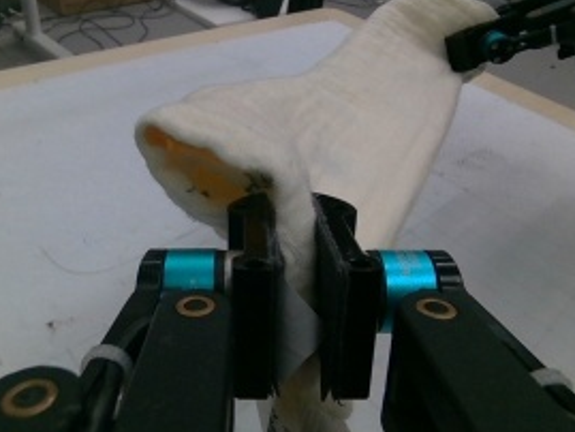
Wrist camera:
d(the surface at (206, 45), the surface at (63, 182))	26.6 cm.
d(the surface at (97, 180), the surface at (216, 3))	250.1 cm.
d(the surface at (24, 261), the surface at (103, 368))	21.8 cm.
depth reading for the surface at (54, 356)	20.8 cm.
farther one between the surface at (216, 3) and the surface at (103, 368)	The surface at (216, 3).
